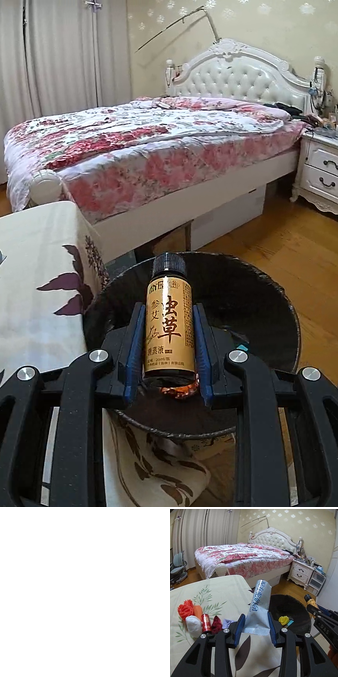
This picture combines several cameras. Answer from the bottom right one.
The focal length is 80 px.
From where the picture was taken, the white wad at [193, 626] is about 114 millimeters away.
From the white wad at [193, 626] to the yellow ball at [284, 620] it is 378 millimeters.
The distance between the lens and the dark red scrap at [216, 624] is 163 millimeters.
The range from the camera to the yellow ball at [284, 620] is 364 millimeters.
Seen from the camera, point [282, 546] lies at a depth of 1836 millimeters.
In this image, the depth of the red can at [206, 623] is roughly 154 millimeters.
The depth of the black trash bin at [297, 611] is 387 millimeters.
